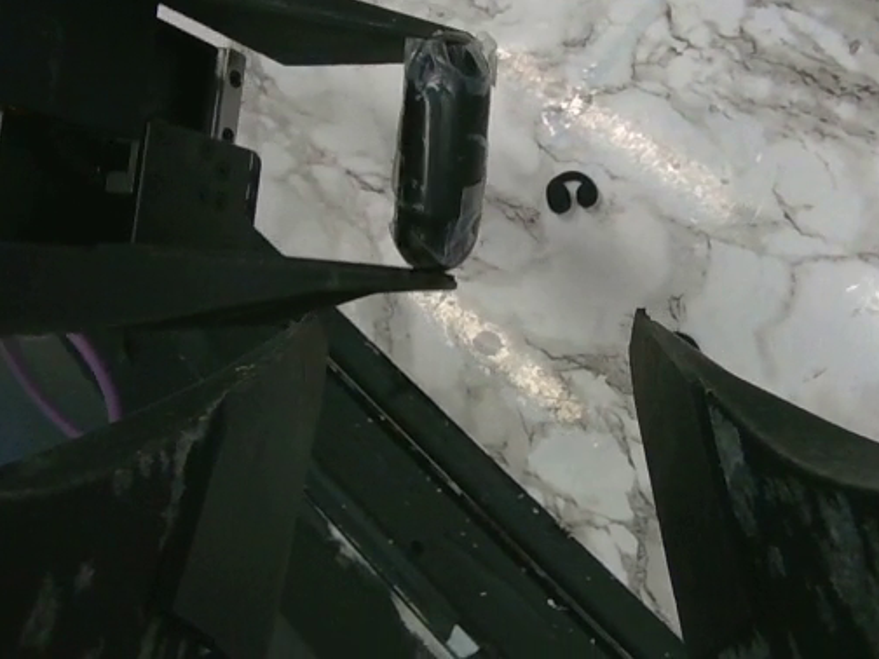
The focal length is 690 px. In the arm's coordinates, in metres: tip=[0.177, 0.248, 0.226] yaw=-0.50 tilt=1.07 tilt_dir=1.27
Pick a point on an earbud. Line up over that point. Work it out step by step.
Earbud: at (558, 197)
Where the gripper would land: (633, 345)
Error right in the image ≈ -0.034 m
Error up in the image ≈ 0.076 m
Image right, in the arm's axes = (cos(yaw), sin(yaw)) = (cos(-0.50), sin(-0.50)) = (0.878, -0.479)
Image up, in the arm's axes = (-sin(yaw), cos(yaw)) = (0.479, 0.878)
Move = error right × image right + error up × image up = -0.034 × (0.878, -0.479) + 0.076 × (0.479, 0.878) = (0.007, 0.083) m
New position = tip + move = (0.177, 0.248) + (0.007, 0.083) = (0.184, 0.331) m
Length of the move = √(0.007² + 0.083²) = 0.083 m
Lined up already (within 0.02 m)? 0.083 ≥ 0.02, so no
